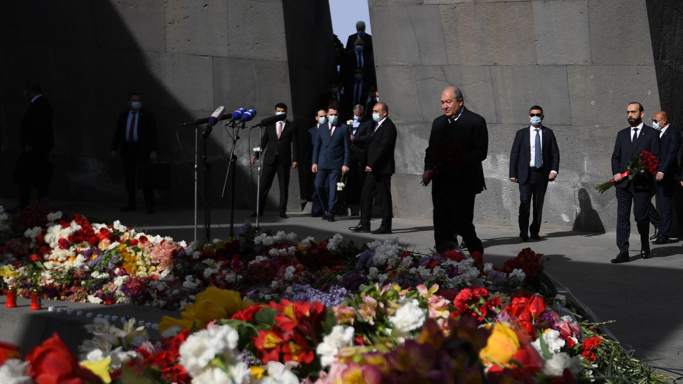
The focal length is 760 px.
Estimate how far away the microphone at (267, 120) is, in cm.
844.5
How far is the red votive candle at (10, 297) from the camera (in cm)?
508.6
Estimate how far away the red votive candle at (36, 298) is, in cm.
505.5
